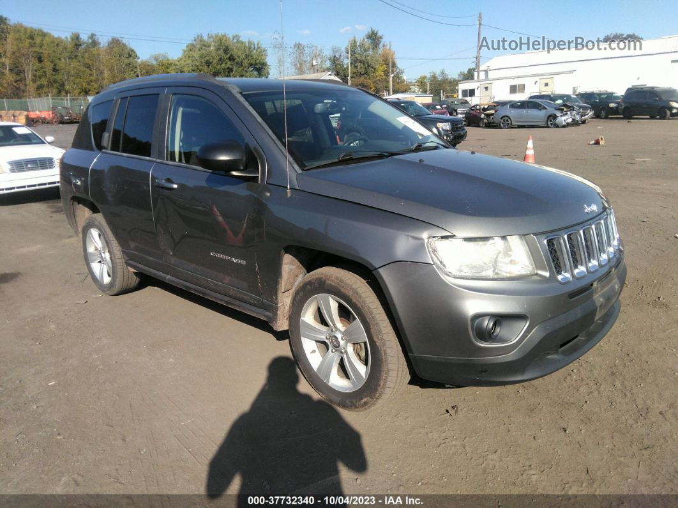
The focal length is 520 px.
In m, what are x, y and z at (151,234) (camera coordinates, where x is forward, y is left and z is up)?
(4.18, 1.51, 0.16)

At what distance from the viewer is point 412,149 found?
3842mm

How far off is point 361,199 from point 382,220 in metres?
0.20

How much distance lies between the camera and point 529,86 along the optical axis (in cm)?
4847

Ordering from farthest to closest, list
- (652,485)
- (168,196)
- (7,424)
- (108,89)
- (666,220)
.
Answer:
1. (666,220)
2. (108,89)
3. (168,196)
4. (7,424)
5. (652,485)

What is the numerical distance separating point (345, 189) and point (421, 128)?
179 cm

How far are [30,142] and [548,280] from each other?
39.7ft

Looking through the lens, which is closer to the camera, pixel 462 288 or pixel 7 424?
pixel 462 288

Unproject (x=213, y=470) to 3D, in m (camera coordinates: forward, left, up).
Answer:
(2.71, 0.65, -1.13)

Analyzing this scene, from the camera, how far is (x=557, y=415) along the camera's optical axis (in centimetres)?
301

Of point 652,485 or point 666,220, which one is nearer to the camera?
point 652,485

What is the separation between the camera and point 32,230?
27.3 feet

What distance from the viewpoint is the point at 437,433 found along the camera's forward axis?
2.93 metres

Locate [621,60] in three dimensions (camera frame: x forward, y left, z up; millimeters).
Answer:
(46250, -25142, 17216)

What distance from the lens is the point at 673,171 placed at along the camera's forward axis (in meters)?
10.7

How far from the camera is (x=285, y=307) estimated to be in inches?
133

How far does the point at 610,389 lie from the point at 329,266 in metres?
1.90

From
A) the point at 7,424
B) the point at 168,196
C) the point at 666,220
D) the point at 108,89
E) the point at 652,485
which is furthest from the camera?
the point at 666,220

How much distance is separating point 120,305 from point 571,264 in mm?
4054

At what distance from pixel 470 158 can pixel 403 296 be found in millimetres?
1535

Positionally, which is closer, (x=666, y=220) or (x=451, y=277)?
(x=451, y=277)

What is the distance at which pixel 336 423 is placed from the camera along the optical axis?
3053 millimetres

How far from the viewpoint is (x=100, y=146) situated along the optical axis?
4.81m
